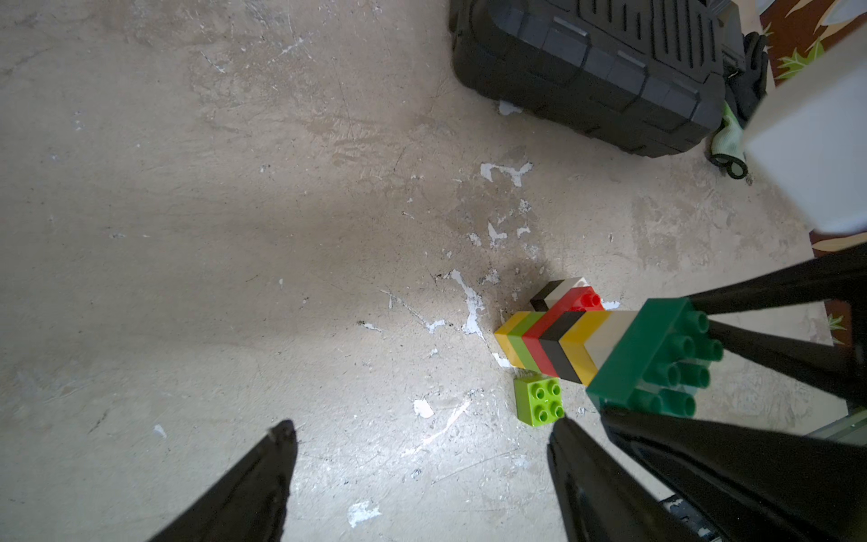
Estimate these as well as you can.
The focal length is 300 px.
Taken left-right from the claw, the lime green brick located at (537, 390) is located nine centimetres to the right.
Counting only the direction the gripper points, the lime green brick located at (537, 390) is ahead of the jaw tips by eleven centimetres.
